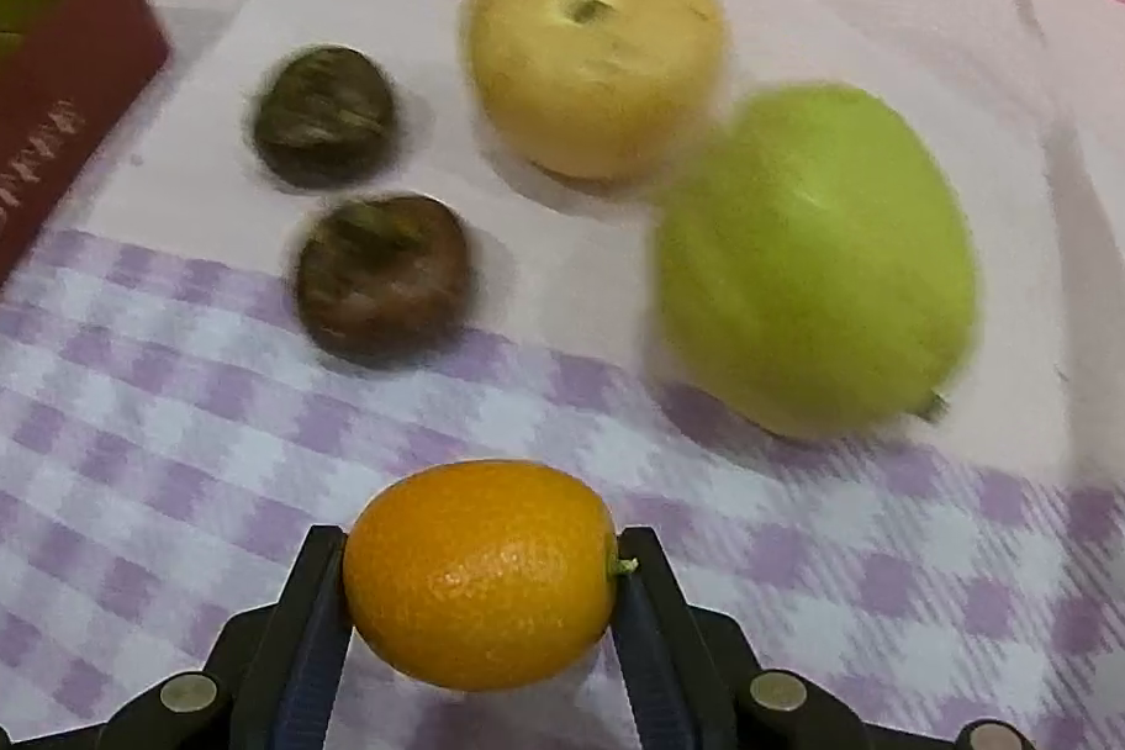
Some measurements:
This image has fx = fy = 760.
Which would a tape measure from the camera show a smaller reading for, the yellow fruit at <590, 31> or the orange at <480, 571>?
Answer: The orange.
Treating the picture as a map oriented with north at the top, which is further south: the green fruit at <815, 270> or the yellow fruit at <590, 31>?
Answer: The green fruit.
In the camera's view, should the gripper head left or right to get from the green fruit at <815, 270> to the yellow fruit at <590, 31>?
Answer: Left.
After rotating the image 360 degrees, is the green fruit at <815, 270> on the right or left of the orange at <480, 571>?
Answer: Right.
